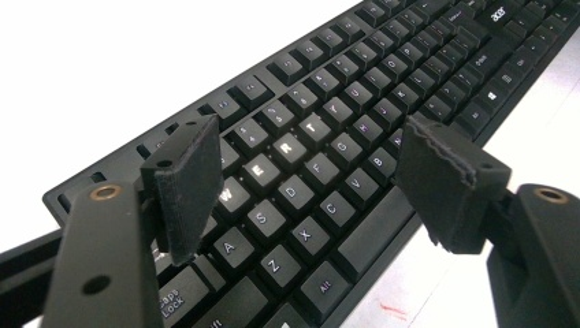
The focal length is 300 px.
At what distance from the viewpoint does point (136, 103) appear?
17.1 centimetres

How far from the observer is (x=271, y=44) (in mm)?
209

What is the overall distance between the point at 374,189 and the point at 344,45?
101mm

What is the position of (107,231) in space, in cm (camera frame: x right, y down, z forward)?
(-3.8, 1.4, 6.2)

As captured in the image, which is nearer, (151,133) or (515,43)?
(151,133)

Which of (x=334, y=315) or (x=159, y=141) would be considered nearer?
(x=334, y=315)

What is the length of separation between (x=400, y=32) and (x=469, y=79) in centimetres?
5.6

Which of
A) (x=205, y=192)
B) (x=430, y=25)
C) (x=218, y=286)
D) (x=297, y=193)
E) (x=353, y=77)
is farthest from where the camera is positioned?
(x=430, y=25)

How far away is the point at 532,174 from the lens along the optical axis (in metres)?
0.19

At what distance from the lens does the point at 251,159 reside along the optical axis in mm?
152

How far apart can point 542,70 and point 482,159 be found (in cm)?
20.4

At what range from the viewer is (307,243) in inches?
5.24

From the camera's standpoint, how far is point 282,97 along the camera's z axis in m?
0.17

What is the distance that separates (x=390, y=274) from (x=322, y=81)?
11.2 centimetres

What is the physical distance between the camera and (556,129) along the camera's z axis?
0.690ft

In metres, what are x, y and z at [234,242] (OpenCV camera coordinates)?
(-0.023, 0.034, 0.128)

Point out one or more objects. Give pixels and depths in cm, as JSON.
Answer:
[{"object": "keyboard", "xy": [328, 137], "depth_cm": 16.2}]

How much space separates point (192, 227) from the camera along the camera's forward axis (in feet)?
0.28
